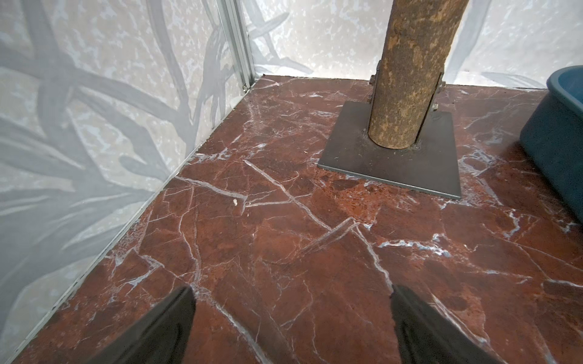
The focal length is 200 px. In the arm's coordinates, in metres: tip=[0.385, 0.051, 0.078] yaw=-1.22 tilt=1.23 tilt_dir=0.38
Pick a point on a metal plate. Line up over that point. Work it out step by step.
Metal plate: pixel (391, 170)
Where the gripper would land: (300, 328)
Offset right in the image ≈ 0.105 m
Offset up in the image ≈ 0.134 m
Image right, in the arm's axes = (cos(yaw), sin(yaw)) = (cos(-1.22), sin(-1.22)) = (0.344, -0.939)
Image up, in the arm's axes = (-sin(yaw), cos(yaw)) = (0.939, 0.344)
Move = offset right × image right + offset up × image up = 0.105 × (0.344, -0.939) + 0.134 × (0.939, 0.344) = (0.162, -0.052) m
Goal = tip + move = (0.385, 0.051) + (0.162, -0.052) = (0.547, -0.001) m
Distance to move = √(0.162² + (-0.052)²) = 0.170 m
Lined up before the move (within 0.02 m)? 0.170 ≥ 0.02, so no
